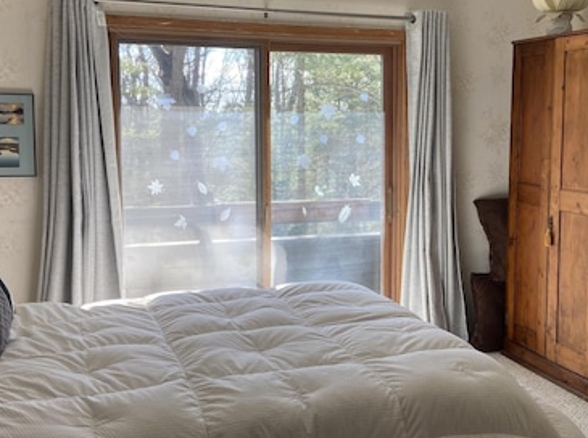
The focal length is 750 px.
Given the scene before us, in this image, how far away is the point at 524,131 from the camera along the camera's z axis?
4593 mm

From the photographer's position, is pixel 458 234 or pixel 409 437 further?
pixel 458 234

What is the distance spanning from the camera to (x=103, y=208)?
14.5ft

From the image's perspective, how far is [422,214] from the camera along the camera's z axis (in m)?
4.91

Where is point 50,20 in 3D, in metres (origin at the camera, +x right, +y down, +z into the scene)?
(-1.34, -1.11, 4.28)

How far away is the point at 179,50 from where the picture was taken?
4582mm

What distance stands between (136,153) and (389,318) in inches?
85.7

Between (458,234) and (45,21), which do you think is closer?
(45,21)

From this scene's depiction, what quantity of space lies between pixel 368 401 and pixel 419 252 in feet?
9.18

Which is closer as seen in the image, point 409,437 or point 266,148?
point 409,437

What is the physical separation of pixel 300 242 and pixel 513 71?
1770 mm

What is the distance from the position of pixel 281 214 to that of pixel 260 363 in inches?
94.8

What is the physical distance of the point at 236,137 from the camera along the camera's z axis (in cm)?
473

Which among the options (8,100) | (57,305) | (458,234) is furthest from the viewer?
(458,234)

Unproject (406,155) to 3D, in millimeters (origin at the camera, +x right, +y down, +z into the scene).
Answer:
(755, -426, 4961)

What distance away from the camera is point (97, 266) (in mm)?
4429

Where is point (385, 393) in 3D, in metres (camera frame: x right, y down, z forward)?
(0.28, 0.53, 2.27)

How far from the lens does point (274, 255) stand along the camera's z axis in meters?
4.91

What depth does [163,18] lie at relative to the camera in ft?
14.6

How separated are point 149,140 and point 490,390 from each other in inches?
113

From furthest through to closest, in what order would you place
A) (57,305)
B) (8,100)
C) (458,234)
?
(458,234)
(8,100)
(57,305)

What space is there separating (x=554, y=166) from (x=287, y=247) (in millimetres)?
1768

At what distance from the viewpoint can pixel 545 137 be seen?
4.36 metres
